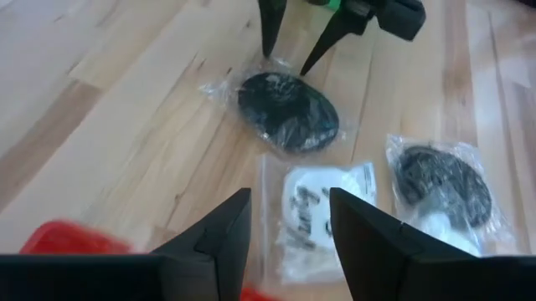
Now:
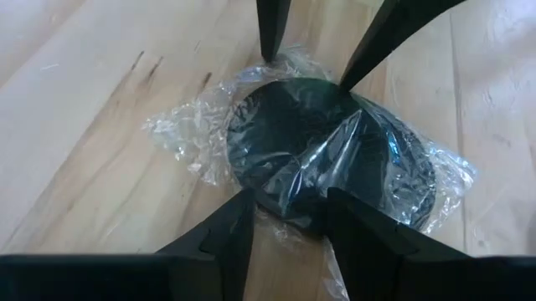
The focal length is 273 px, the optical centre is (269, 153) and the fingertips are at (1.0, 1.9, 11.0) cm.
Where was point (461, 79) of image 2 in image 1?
[371, 82]
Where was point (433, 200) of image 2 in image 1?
[336, 132]
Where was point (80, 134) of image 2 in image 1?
[167, 92]
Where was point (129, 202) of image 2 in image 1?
[190, 122]
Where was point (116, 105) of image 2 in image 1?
[184, 79]
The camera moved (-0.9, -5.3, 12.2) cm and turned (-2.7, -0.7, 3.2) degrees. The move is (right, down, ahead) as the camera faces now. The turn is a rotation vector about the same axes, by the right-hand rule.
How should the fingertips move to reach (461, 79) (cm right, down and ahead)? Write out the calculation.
Match in image 1: (371, 82)
Lens distortion: small
Corrected for the turn = (371, 82) rotated by (2.7, 0.7, -3.2) degrees = (372, 62)
Parallax in x = 372 − 461 = -89 px
Pixels from centre = 372 − 269 = 103 px
Depth = (focal length × move right − pixels from centre × move ahead) / parallax = (273 × (-0.9) − 103 × 12.2) / (-89) = (-245.7 − 1256.6) / (-89) = -1502.3 / (-89) = 16.9 cm
Right of the camera ≈ 12.1 cm
Down from the camera ≈ -4.7 cm
Offset = (right, down, depth) − fingertips = (12.1, -4.7, 16.9) − (1.0, 1.9, 11.0) = (11.1, -6.6, 5.9) cm
Between the fingers? no
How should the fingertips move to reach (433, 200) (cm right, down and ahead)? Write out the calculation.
Match in image 1: (336, 132)
Lens distortion: small
Corrected for the turn = (336, 132) rotated by (2.7, 0.7, -3.2) degrees = (338, 115)
Parallax in x = 338 − 433 = -95 px
Pixels from centre = 338 − 269 = 69 px
Depth = (focal length × move right − pixels from centre × move ahead) / parallax = (273 × (-0.9) − 69 × 12.2) / (-95) = (-245.7 − 841.8) / (-95) = -1087.5 / (-95) = 11.4 cm
Right of the camera = (x − centre x) × depth / focal length = (433 − 269) × 11.4 / 273 = 6.8 cm
Down from the camera = (y − centre y) × depth / focal length = (200 − 153) × 11.4 / 273 = 2.0 cm
Offset = (right, down, depth) − fingertips = (6.8, 2.0, 11.4) − (1.0, 1.9, 11.0) = (5.8, 0.1, 0.4) cm
Between the fingers? no
